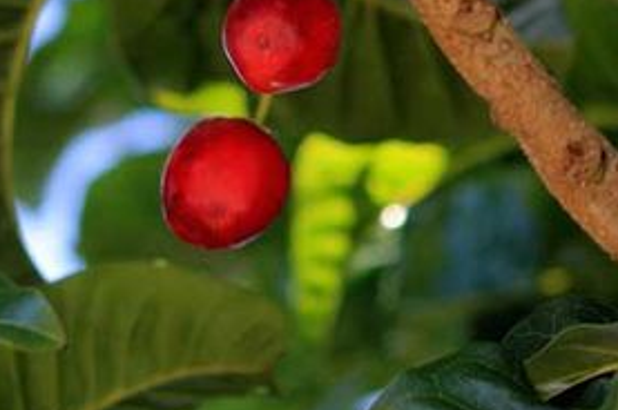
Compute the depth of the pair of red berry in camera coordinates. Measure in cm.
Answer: Maybe 59.3 centimeters.
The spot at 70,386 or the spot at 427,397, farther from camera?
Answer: Probably the spot at 70,386.
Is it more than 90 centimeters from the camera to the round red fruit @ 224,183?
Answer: No
